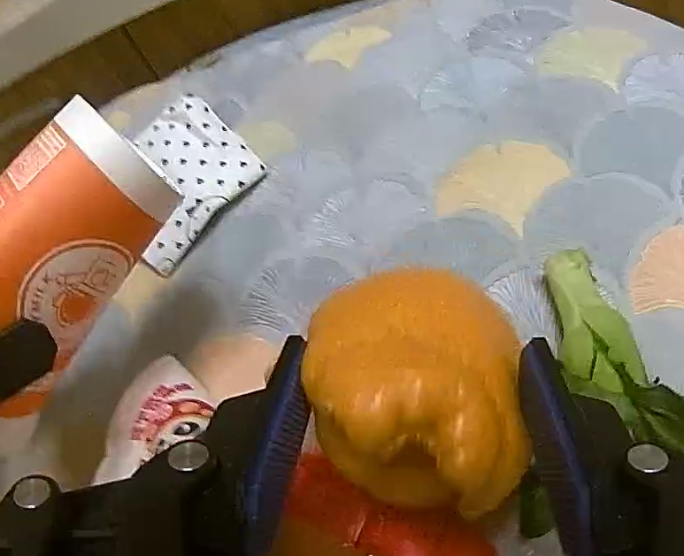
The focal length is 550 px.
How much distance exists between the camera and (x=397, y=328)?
0.120 metres

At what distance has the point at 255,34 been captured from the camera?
1.237ft

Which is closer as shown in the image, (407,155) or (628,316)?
(628,316)

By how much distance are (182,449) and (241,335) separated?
0.520ft

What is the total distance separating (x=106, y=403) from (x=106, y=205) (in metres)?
0.147

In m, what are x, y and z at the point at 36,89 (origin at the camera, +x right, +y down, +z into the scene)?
(-0.310, -0.174, 0.457)

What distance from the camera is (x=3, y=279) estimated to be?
0.138 metres

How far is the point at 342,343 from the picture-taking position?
120mm

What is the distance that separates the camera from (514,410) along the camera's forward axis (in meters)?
0.114

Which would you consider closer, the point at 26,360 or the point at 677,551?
the point at 677,551

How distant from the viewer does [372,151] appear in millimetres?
268

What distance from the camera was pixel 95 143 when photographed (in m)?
0.144

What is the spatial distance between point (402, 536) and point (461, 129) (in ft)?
0.630

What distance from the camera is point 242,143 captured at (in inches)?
11.18

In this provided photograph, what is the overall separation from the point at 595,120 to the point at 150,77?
380 mm

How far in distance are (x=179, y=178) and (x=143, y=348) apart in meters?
0.089

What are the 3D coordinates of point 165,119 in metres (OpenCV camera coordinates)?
(-0.100, -0.085, 0.283)

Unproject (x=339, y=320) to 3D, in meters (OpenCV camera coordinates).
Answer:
(-0.001, 0.010, 0.129)

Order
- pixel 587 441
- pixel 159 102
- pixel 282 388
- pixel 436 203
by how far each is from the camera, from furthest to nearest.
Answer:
pixel 159 102 > pixel 436 203 > pixel 282 388 > pixel 587 441

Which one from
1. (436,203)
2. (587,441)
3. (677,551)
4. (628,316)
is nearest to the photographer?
(677,551)

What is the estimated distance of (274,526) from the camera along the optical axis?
0.085m

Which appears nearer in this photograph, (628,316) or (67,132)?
(67,132)

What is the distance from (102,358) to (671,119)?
30.8cm
